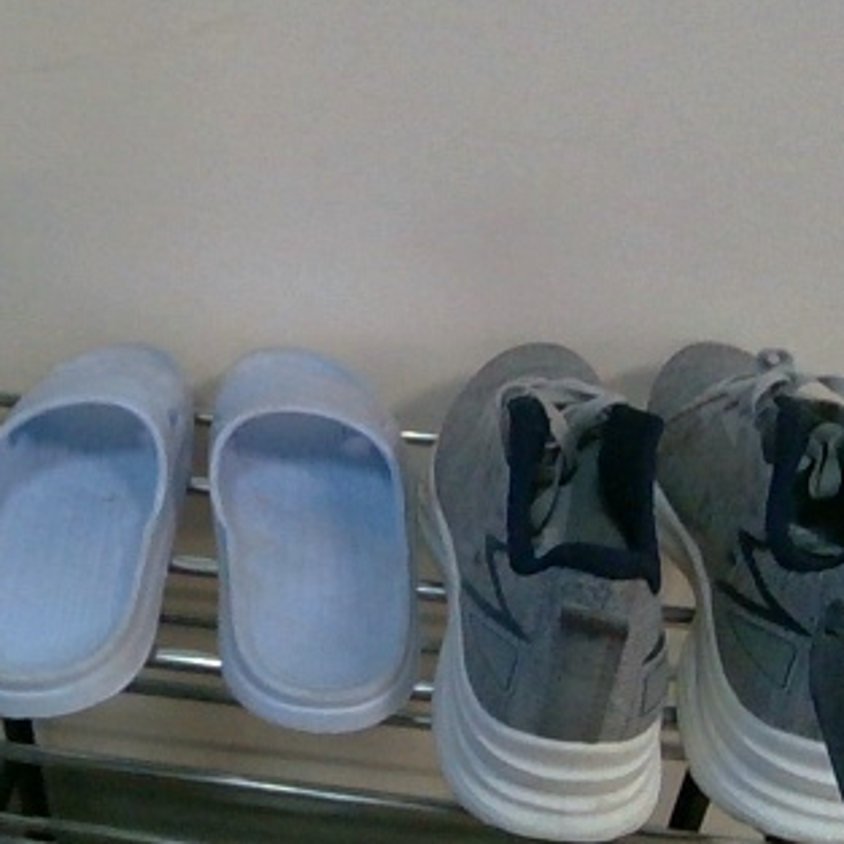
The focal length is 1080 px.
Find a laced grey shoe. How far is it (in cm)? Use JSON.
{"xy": [554, 670], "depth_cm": 36.0}
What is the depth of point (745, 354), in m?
0.513
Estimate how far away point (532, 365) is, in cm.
53.4
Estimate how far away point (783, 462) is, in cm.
37.7
